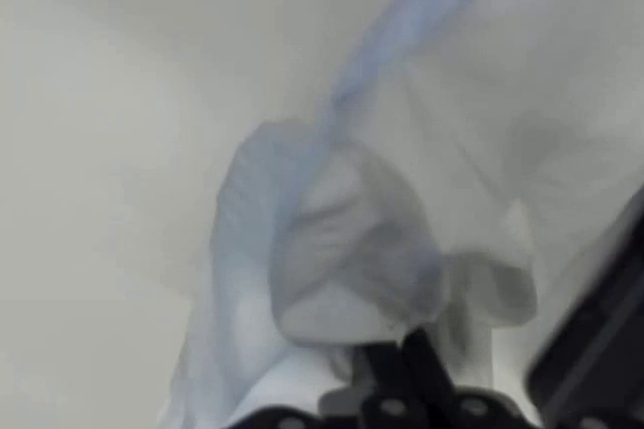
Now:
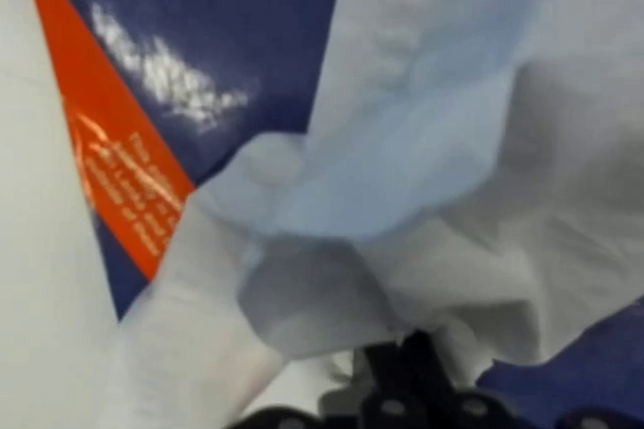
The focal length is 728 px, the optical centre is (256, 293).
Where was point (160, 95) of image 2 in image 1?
out of view
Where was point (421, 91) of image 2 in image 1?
out of view
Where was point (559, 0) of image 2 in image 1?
out of view
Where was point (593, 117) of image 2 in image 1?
out of view
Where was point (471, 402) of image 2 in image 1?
on the gripper
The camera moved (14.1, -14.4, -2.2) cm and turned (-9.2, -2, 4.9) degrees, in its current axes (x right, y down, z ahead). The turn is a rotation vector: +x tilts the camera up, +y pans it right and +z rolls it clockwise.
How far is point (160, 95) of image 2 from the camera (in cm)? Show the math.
Match in image 1: out of view, so can't triangulate
Estimated depth ≈ 15.0 cm
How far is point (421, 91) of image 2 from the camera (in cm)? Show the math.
Match in image 1: out of view, so can't triangulate
Estimated depth ≈ 13.7 cm
